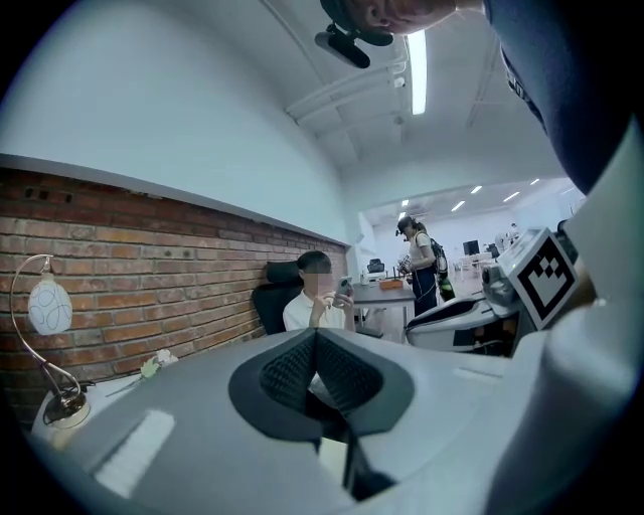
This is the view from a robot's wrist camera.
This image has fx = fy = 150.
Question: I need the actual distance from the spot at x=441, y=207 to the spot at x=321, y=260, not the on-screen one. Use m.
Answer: Looks like 6.10 m.

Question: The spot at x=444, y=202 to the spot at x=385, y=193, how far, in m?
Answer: approx 3.89 m

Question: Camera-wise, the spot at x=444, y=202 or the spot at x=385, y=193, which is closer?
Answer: Pretty sure it's the spot at x=385, y=193.

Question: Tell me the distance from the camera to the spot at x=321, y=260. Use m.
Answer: Looks like 0.86 m.

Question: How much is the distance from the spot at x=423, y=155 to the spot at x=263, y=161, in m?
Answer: About 3.04 m.

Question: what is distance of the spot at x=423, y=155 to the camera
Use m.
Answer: Estimated at 2.25 m.

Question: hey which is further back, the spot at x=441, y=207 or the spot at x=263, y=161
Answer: Looks like the spot at x=441, y=207.

